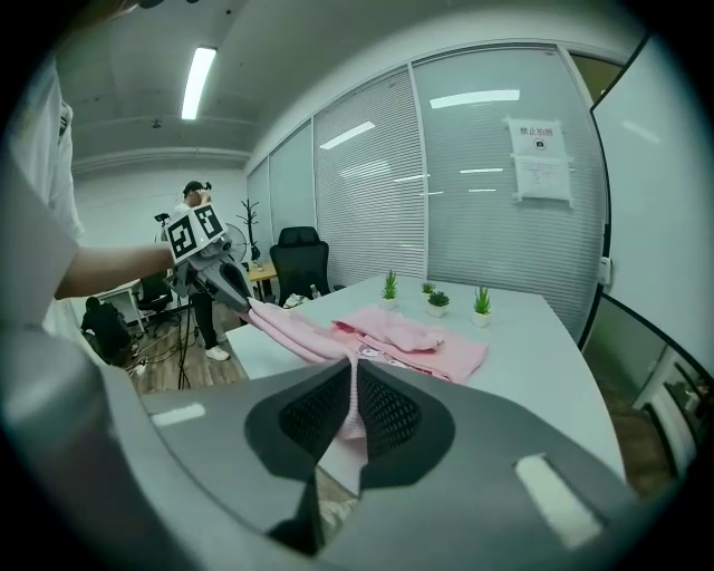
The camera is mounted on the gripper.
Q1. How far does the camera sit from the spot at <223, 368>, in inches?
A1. 46.7 in

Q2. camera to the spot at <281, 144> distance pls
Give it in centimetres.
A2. 179.4 cm

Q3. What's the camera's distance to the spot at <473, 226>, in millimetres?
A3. 837 mm

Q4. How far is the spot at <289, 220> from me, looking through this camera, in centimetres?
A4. 197.9 cm

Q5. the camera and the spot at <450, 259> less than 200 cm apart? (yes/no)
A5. Yes

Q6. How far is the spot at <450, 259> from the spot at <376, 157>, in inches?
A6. 35.4 in

